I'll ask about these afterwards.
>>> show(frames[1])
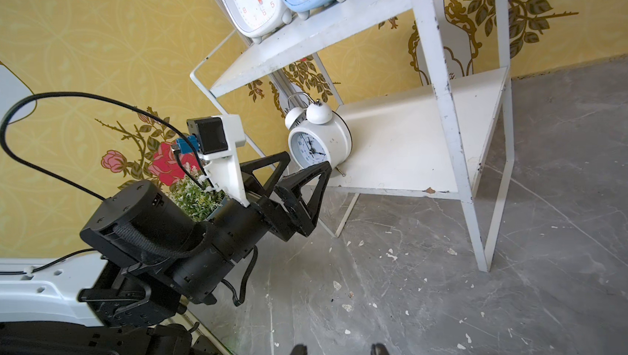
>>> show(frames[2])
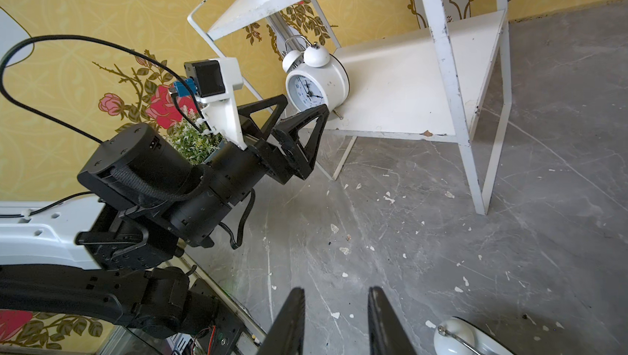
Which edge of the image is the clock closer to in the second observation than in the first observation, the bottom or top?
top
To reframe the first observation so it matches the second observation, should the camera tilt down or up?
down
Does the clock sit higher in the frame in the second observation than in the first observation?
yes
